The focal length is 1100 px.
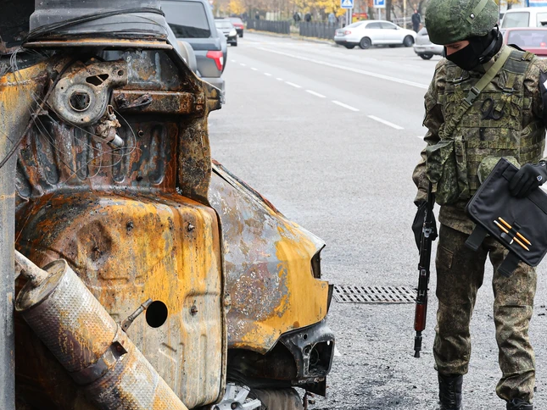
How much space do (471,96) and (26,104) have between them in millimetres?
2371

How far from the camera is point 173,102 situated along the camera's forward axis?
12.1 feet

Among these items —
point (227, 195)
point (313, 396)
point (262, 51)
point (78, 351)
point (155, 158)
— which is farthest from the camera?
point (262, 51)

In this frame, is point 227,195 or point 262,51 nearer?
point 227,195

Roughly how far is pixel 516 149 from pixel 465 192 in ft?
0.98

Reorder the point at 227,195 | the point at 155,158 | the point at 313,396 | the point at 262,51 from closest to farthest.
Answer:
the point at 155,158 < the point at 227,195 < the point at 313,396 < the point at 262,51

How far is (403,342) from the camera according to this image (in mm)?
6733

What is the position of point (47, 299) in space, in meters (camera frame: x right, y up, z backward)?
(-0.65, -0.27, -3.15)

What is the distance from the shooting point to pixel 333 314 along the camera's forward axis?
7363mm

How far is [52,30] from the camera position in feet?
10.5

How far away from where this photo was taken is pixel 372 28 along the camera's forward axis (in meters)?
60.8

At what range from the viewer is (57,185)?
11.9ft

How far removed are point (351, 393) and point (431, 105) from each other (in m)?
1.55

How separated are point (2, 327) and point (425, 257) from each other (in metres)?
2.68

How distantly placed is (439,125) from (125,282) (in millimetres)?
2340

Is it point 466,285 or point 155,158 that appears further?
point 466,285

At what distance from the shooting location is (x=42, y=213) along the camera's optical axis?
3482 mm

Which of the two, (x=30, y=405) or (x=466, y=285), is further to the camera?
(x=466, y=285)

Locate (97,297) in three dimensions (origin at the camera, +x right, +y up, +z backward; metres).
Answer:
(-0.54, -0.29, -3.36)

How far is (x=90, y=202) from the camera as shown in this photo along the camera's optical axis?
347cm

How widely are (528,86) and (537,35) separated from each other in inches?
873

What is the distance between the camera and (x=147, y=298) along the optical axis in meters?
3.46

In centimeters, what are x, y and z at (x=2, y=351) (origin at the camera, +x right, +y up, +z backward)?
(-81, -44, -322)
